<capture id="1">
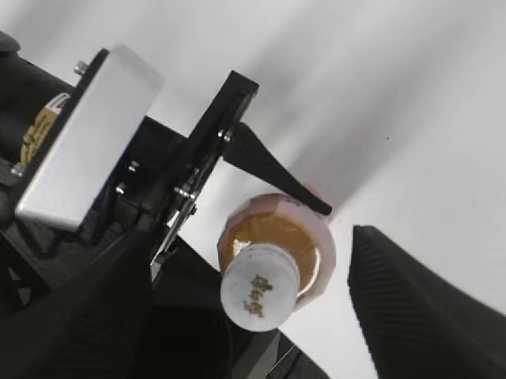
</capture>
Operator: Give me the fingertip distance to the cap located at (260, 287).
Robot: Around 1.2 inches.
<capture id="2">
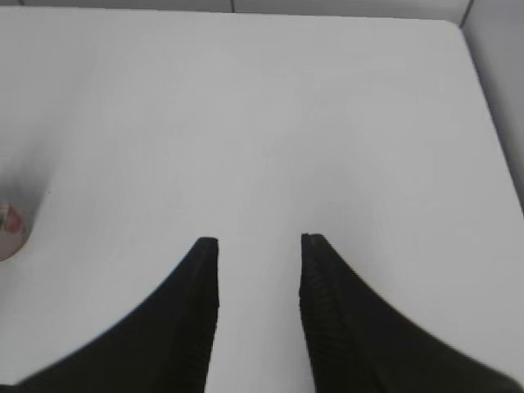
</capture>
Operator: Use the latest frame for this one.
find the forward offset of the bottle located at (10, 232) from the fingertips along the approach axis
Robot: Around 11.0 inches.
